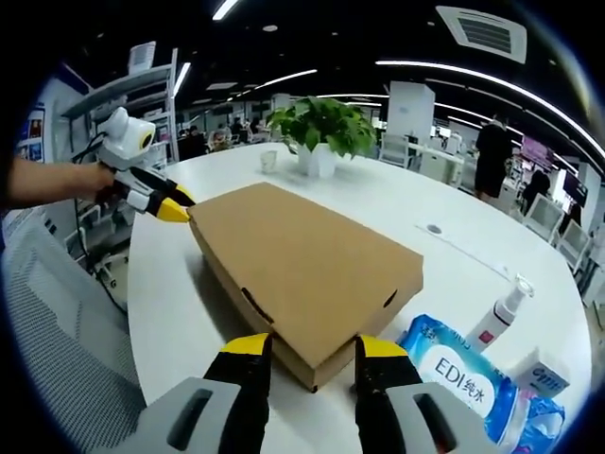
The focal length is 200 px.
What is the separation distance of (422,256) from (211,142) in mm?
6198

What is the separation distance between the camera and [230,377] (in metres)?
0.062

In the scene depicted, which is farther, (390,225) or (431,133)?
(431,133)

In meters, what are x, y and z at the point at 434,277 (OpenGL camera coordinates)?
(0.205, -0.058, -0.285)

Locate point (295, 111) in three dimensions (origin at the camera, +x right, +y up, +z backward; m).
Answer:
(-0.049, 0.404, -0.517)

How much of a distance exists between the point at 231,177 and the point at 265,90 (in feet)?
21.614

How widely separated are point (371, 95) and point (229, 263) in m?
6.700

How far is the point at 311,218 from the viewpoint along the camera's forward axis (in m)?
0.224

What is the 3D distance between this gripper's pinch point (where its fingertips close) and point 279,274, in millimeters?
52

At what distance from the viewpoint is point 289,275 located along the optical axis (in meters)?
0.148

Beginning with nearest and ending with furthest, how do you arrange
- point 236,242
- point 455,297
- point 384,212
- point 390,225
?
point 236,242 → point 455,297 → point 390,225 → point 384,212

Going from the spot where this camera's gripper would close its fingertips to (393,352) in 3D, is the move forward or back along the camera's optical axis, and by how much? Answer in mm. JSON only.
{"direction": "back", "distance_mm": 44}

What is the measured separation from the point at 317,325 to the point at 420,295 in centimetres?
21.2

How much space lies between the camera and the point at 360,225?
0.209m

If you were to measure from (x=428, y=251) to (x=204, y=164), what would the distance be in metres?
1.173

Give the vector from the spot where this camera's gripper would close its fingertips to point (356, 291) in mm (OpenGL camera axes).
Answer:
(21, 21, -8)

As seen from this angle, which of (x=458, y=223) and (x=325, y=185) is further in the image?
(x=325, y=185)

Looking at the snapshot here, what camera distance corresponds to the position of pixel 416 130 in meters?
4.319

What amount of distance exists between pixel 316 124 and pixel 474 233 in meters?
0.564

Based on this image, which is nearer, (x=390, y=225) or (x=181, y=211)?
(x=181, y=211)

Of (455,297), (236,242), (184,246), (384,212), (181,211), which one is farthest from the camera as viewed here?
(384,212)

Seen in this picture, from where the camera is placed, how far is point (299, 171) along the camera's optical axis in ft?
2.490

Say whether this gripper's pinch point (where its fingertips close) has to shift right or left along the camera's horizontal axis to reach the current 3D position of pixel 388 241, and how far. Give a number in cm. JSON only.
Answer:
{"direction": "right", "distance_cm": 6.3}

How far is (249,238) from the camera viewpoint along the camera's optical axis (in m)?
0.190

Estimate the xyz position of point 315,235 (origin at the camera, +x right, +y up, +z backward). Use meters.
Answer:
(0.004, 0.007, -0.194)

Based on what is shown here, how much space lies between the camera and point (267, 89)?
16.669ft

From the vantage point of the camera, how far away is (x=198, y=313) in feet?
0.717
